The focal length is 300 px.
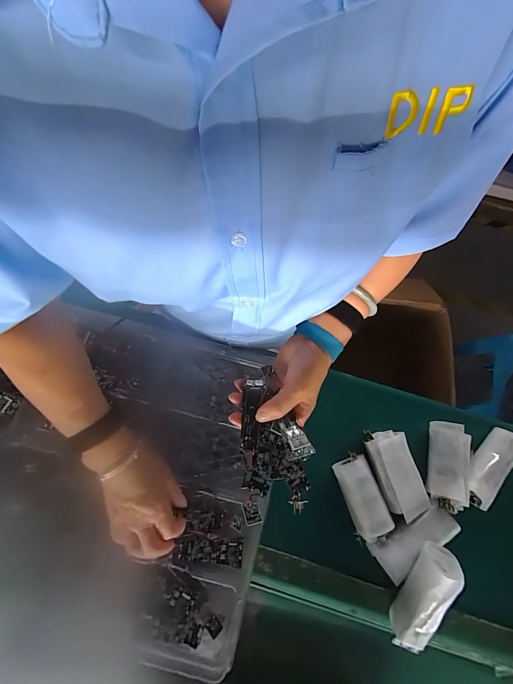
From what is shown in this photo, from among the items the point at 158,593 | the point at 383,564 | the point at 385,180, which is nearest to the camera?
the point at 385,180

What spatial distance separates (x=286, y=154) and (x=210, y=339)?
337 mm

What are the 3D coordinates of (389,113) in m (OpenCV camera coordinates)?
(0.073, -0.126, 0.166)

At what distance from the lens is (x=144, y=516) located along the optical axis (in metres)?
0.344

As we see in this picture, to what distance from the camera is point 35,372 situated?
0.290 meters

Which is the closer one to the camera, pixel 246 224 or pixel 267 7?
pixel 267 7

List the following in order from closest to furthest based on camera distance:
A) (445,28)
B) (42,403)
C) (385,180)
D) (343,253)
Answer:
(445,28)
(385,180)
(343,253)
(42,403)

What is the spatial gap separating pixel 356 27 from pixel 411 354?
91.6 cm

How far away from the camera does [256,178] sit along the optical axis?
178 mm

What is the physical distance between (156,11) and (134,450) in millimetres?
363

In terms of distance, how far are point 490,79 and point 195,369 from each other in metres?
0.425

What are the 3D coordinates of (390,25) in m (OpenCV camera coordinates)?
(0.062, -0.146, 0.138)

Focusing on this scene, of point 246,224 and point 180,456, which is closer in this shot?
point 246,224

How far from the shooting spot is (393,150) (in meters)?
0.186

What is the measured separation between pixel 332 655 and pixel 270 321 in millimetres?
610

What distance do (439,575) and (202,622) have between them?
31.0 centimetres

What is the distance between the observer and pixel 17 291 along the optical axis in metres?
0.242

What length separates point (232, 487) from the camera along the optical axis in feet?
1.392

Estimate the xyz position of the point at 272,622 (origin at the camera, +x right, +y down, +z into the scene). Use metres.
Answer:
(0.032, 0.544, 0.582)

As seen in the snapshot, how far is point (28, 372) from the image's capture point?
29.0cm

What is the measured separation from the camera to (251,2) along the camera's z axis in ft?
0.364

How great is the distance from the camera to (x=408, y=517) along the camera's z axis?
0.446 metres

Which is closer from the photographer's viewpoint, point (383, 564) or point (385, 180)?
point (385, 180)
